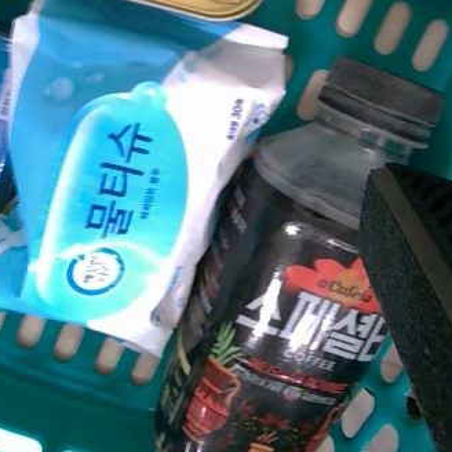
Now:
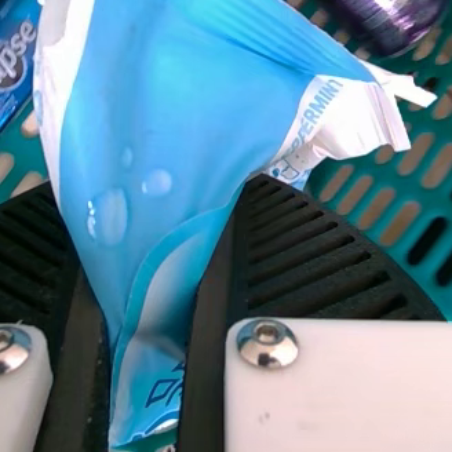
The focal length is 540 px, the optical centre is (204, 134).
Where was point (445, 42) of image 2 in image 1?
out of view
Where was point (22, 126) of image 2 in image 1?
hidden
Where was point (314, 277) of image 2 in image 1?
on the gripper
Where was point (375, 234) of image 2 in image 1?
out of view
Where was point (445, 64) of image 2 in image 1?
out of view
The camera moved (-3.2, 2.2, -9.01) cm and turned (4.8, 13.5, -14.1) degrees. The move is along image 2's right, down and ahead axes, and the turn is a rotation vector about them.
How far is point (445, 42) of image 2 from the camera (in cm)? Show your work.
In image 1: out of view, so can't triangulate
Depth by eye ≈ 29.8 cm
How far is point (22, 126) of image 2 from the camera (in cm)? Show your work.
In image 1: hidden, so can't triangulate
Depth by eye ≈ 29.0 cm
